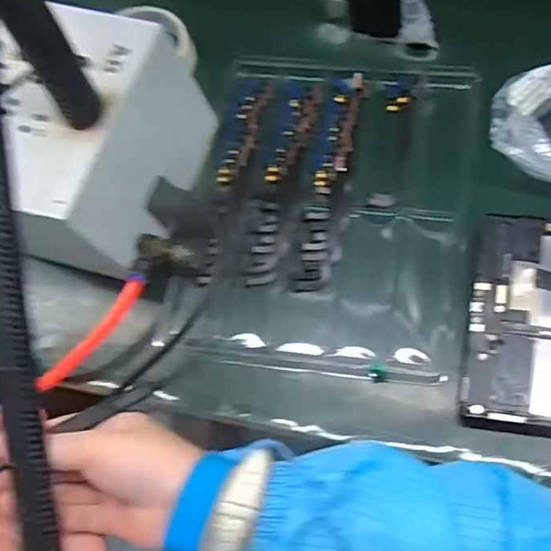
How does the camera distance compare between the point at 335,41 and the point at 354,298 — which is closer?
the point at 354,298

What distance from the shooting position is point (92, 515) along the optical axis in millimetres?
325

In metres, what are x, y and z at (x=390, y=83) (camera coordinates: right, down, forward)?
(0.105, -0.163, 0.484)

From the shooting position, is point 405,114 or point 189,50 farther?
point 189,50

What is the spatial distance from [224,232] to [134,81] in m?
0.12

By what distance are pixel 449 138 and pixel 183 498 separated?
13.27 inches

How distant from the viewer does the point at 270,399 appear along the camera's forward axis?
15.93 inches

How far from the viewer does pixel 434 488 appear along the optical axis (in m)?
0.27

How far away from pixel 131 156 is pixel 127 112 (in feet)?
0.09

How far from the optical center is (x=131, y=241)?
0.44 meters

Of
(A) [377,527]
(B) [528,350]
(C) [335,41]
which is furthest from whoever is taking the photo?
(C) [335,41]

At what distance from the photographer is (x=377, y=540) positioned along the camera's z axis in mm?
262

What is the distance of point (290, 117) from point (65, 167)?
0.611 feet

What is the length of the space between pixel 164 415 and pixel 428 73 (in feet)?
1.16

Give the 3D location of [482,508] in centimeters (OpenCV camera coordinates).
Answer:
(11.1, 12.4, 25.9)

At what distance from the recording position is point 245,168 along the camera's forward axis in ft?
1.61

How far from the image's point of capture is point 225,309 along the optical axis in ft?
1.44

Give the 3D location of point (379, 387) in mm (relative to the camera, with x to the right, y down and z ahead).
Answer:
(79, 83, 387)

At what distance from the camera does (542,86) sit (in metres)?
0.40

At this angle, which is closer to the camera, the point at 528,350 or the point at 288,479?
the point at 288,479

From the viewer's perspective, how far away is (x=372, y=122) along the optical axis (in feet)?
1.55

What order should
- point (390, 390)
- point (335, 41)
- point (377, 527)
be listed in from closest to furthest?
point (377, 527) < point (390, 390) < point (335, 41)

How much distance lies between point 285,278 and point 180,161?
12.5 centimetres
